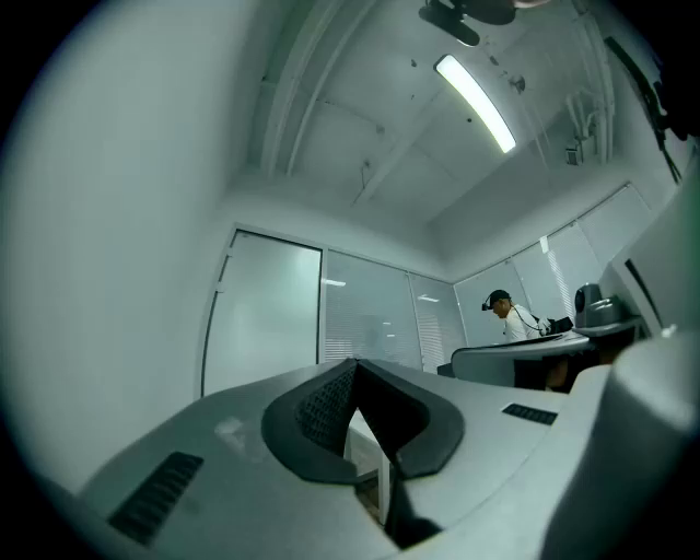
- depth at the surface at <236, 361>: 40.8 inches
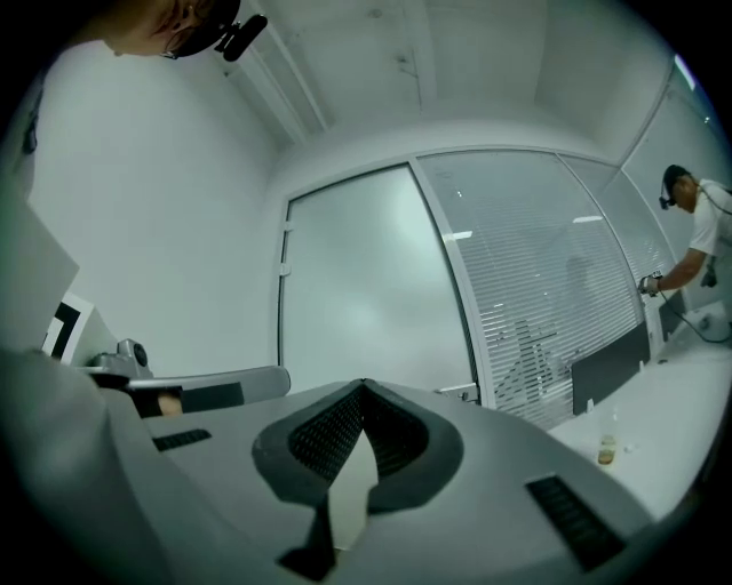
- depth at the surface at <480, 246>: 28.0 inches
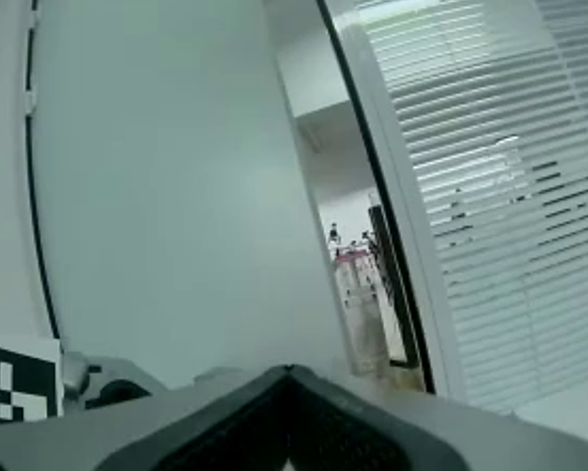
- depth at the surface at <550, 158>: 20.0 inches
